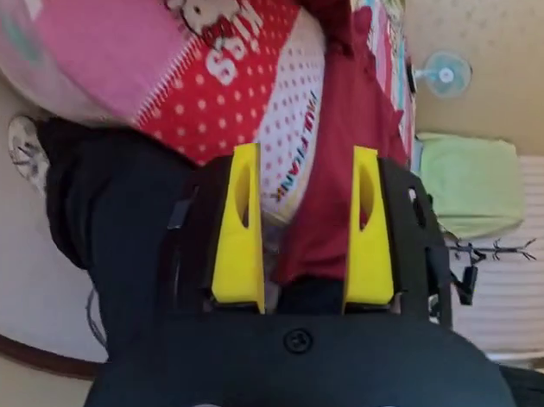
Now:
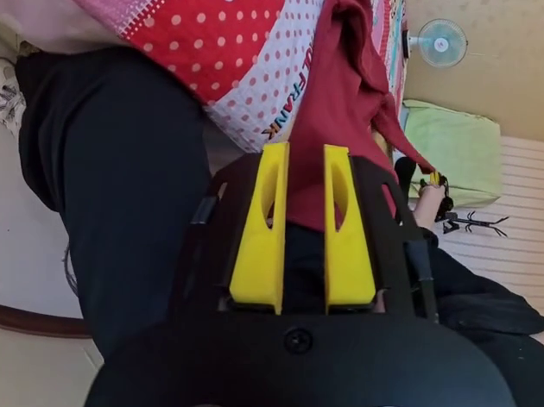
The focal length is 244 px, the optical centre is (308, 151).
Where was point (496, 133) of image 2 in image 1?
[513, 154]
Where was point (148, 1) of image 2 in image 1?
[153, 95]
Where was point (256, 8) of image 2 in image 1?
[252, 85]
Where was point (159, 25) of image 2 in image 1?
[165, 115]
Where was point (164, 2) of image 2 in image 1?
[167, 95]
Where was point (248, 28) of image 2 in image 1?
[246, 106]
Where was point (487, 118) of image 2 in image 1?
[502, 140]
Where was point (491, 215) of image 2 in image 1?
[518, 239]
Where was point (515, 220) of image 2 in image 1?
[542, 241]
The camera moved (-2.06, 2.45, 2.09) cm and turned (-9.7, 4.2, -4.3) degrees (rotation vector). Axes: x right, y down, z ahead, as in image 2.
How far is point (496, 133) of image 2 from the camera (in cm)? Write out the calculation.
In image 1: (513, 154)
Lens distortion: too large to triangulate
Depth ≈ 236.6 cm
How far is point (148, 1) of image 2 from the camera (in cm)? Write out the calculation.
In image 1: (153, 95)
Lens distortion: too large to triangulate
Depth ≈ 13.7 cm
